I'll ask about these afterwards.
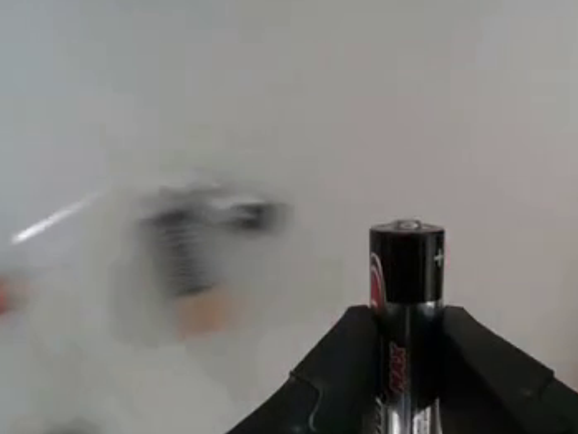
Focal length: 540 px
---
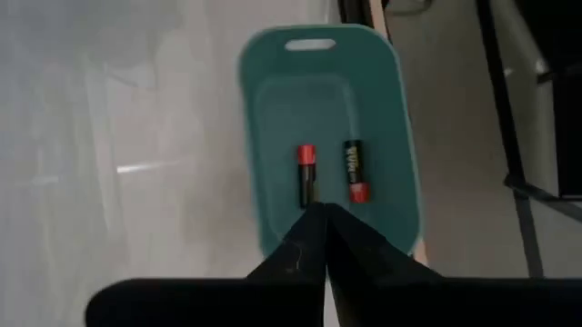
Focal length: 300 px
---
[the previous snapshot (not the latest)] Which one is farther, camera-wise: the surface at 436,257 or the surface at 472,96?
It's the surface at 472,96.
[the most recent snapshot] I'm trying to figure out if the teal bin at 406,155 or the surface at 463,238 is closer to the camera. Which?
The teal bin at 406,155 is closer to the camera.
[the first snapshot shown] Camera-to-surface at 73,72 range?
It's 21.9 cm away.
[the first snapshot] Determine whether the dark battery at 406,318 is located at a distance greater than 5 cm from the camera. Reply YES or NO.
YES
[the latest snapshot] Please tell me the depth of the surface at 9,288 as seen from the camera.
Roughly 19.3 cm from the viewpoint.
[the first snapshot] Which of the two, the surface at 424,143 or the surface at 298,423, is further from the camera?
The surface at 424,143 is further away.
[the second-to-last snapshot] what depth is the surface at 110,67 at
22.1 cm.
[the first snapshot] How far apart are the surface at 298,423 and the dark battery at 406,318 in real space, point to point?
Just about 3.8 cm.
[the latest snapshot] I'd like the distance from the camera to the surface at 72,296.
The depth is 19.9 cm.
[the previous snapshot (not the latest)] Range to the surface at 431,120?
Looks like 23.6 cm.
